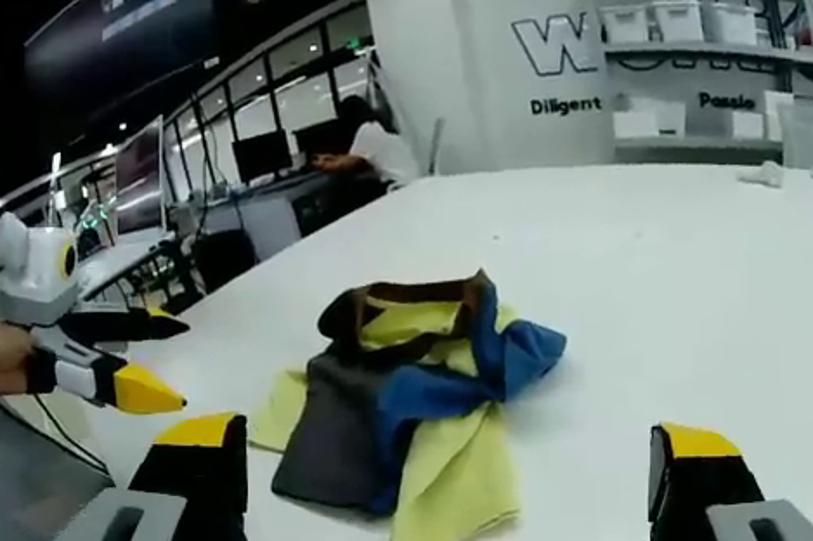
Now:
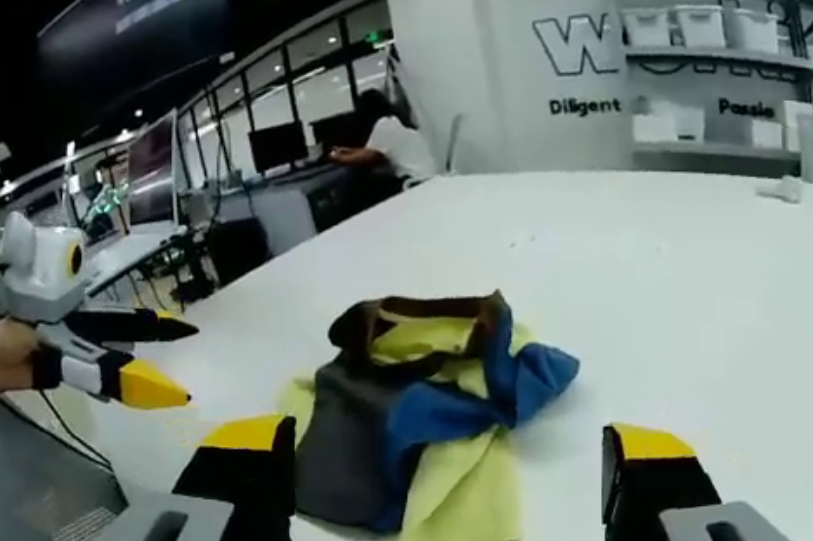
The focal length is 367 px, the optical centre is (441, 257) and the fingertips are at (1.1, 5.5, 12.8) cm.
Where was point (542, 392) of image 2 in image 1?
[530, 364]
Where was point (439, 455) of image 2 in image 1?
[431, 433]
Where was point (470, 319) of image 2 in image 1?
[456, 302]
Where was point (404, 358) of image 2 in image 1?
[393, 342]
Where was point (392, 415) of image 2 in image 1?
[383, 398]
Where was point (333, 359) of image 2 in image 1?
[324, 350]
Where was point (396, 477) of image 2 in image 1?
[389, 458]
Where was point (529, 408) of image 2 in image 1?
[518, 380]
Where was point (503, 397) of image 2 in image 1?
[492, 374]
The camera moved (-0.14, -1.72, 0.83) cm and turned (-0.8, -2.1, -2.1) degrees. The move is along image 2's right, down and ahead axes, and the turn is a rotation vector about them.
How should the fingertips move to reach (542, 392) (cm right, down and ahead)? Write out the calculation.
Same point in image 1: (530, 364)
Lens distortion: too large to triangulate
Depth by eye ≈ 22.3 cm
Right of the camera ≈ 6.6 cm
Down from the camera ≈ 8.8 cm
Offset = (right, down, depth) - fingertips = (6.6, 8.8, 22.3) - (1.1, 5.5, 12.8) = (5.5, 3.3, 9.5) cm
Between the fingers? no
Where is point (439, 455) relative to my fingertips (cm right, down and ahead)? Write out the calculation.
Same point in image 1: (431, 433)
Lens distortion: too large to triangulate
Depth by eye ≈ 21.8 cm
Right of the camera ≈ -0.2 cm
Down from the camera ≈ 13.1 cm
Offset = (right, down, depth) - fingertips = (-0.2, 13.1, 21.8) - (1.1, 5.5, 12.8) = (-1.3, 7.6, 9.0) cm
Between the fingers? no
